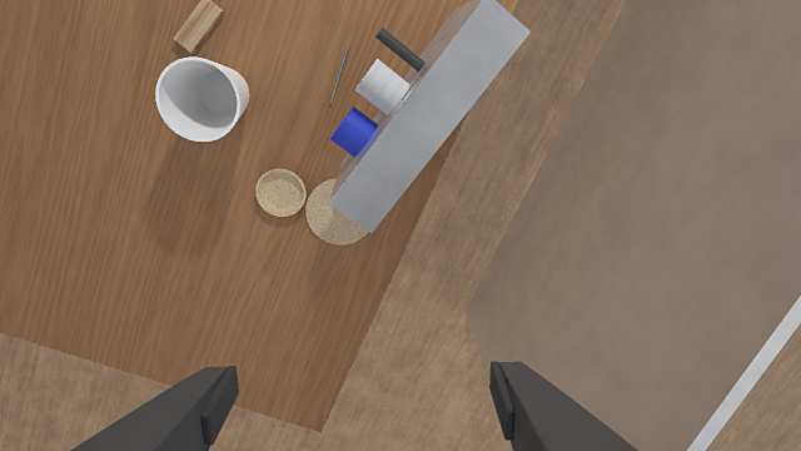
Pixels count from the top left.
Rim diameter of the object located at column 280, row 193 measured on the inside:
5.5cm
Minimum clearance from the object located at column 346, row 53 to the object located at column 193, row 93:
9.1cm
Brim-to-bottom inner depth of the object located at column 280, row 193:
0.8cm
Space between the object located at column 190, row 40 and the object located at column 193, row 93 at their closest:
2.2cm
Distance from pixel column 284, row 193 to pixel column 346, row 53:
18.2cm
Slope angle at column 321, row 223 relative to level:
0 degrees
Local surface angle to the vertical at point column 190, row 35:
90 degrees
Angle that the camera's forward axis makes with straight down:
19 degrees
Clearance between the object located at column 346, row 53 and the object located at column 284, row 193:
9.3cm
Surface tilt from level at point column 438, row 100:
0 degrees
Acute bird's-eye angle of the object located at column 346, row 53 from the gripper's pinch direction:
70 degrees
